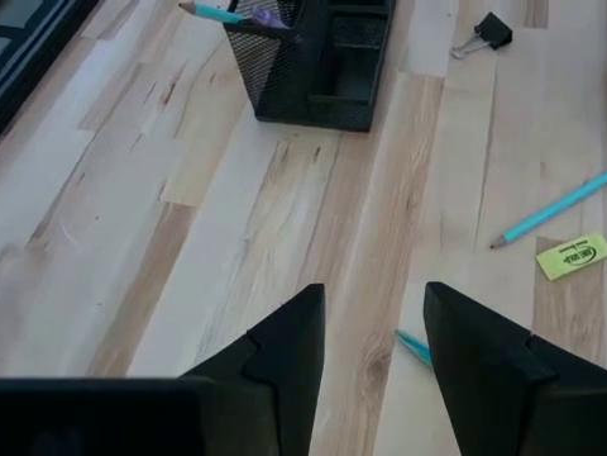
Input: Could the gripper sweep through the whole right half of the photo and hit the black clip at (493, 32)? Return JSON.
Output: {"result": "yes"}
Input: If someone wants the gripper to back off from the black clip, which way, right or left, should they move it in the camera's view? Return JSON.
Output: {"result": "left"}
